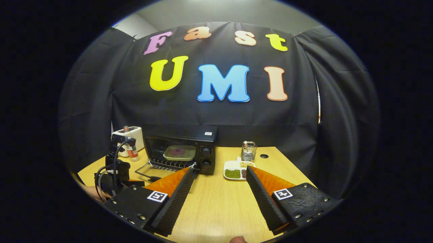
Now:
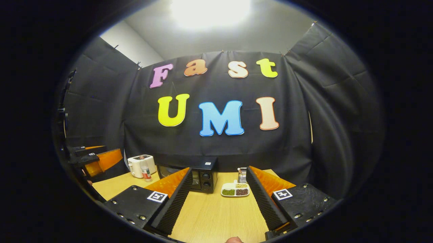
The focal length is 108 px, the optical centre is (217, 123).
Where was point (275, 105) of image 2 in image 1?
[285, 76]
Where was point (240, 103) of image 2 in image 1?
[246, 68]
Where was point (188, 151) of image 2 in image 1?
[182, 120]
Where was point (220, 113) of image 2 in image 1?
[223, 76]
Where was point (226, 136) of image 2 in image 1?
[229, 102]
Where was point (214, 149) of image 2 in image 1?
[214, 117]
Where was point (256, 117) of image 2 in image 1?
[264, 85]
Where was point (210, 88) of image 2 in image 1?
[214, 51]
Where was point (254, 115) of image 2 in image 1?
[262, 83]
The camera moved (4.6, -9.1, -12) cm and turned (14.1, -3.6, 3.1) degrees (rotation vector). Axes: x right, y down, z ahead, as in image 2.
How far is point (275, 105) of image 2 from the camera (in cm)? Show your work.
In image 1: (285, 76)
Lens distortion: too large to triangulate
Estimated depth ~ 78.9 cm
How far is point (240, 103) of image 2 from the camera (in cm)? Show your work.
In image 1: (246, 68)
Lens distortion: too large to triangulate
Estimated depth ~ 82.5 cm
